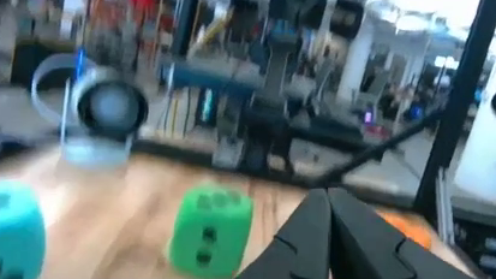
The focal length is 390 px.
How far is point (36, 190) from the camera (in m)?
0.514
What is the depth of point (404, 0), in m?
4.024
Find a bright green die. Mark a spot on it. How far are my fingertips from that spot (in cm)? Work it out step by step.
Where the fingertips would meet: pixel (329, 202), depth ≈ 11.0 cm
Bright green die: pixel (213, 221), depth ≈ 40.8 cm
Forward = object depth − fingertip depth = 40.8 − 11.0 = 29.8 cm
Right of the fingertips ≈ -9.4 cm
Down from the fingertips ≈ 7.2 cm
Straight-line distance = √(forward² + right² + down²) = √(29.8² + (-9.4)² + 7.2²) = 32.1 cm
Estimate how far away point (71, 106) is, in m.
0.589
